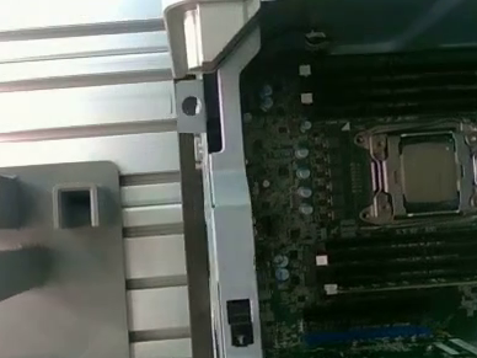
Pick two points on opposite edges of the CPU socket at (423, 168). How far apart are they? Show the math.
Real span ≈ 7.1 cm
Opposite edges: (421, 123), (427, 219)
Span in pixels = sqrt((427 - 421)^2 + (219 - 123)^2) = 96 px
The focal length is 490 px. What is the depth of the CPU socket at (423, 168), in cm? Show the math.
Depth = focal length * real span / span in pixels = 490 * 7.1 / 96 = 36.2 cm
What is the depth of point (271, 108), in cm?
35.9
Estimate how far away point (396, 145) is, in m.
0.35
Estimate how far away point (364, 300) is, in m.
0.35
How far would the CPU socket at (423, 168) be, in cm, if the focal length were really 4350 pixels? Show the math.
Depth = focal length * real span / span in pixels = 4350 * 7.1 / 96 = 321.7 cm
